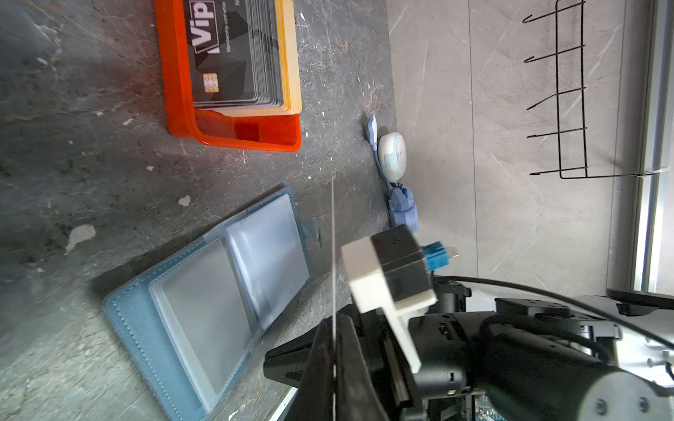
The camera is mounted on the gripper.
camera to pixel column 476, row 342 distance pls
19.1 cm
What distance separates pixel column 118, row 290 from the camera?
12.1 cm
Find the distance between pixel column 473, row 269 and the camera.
66.7 cm
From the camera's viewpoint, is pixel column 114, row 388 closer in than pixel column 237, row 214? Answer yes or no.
Yes
